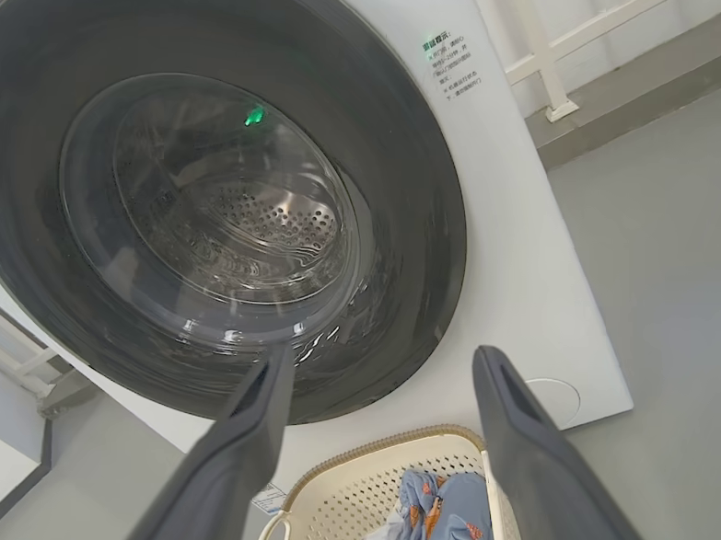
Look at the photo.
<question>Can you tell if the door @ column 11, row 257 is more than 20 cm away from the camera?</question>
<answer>yes</answer>
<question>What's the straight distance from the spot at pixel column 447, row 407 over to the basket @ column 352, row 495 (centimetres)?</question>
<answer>18.3 cm</answer>
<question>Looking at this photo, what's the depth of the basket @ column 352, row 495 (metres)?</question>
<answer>0.588 m</answer>
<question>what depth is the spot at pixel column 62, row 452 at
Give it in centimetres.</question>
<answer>144.0 cm</answer>
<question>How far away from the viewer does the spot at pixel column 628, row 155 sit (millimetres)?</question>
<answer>955 mm</answer>
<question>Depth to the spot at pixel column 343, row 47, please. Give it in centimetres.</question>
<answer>30.9 cm</answer>
